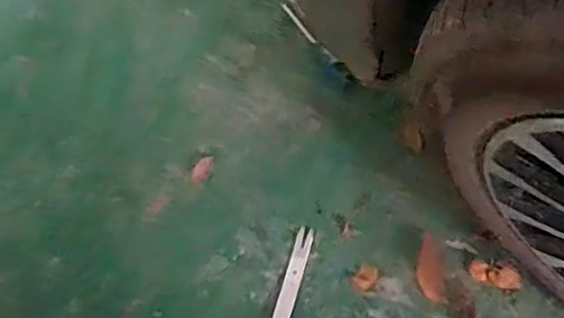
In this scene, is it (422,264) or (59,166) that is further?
(59,166)

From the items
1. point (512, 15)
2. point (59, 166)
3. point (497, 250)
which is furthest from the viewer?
point (59, 166)

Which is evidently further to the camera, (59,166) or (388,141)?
(59,166)

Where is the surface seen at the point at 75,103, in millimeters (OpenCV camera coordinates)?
(-303, -83, 1021)

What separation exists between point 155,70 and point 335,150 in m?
0.331

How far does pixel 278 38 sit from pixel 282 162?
176 mm

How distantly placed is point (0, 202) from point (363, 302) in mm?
549

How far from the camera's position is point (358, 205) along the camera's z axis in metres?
0.892

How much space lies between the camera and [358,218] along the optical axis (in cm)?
88.3

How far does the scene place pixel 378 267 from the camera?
856mm

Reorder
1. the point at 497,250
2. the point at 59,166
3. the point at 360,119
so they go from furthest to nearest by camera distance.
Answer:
the point at 59,166, the point at 360,119, the point at 497,250

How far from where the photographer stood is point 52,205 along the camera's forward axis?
993 mm

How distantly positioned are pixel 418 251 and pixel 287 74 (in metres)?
0.308

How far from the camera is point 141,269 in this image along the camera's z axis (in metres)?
0.939

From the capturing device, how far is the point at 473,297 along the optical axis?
0.819 meters

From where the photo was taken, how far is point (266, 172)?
37.35 inches

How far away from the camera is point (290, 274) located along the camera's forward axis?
2.877 ft

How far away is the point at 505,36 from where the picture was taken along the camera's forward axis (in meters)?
0.382

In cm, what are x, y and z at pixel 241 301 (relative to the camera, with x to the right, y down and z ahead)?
(-5.0, 18.9, 87.7)

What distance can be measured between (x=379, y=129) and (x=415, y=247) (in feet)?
0.558

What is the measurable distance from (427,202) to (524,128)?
395 millimetres

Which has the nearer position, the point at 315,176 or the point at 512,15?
the point at 512,15

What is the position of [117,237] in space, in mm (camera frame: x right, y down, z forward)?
(-229, 112, 962)
